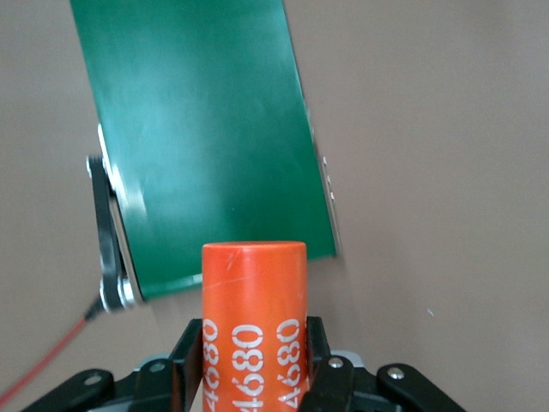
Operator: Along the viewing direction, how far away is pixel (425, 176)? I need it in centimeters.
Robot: about 33.8 cm
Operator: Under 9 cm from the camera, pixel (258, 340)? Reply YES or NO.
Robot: NO
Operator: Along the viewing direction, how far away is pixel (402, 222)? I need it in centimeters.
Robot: about 33.6 cm
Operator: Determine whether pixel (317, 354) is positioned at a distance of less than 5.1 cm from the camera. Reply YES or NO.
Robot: NO
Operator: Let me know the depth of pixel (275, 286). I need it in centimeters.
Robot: about 13.1 cm
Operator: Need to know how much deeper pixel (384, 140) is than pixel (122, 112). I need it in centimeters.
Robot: about 9.4 cm
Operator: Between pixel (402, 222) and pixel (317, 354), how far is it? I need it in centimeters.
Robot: about 24.3 cm
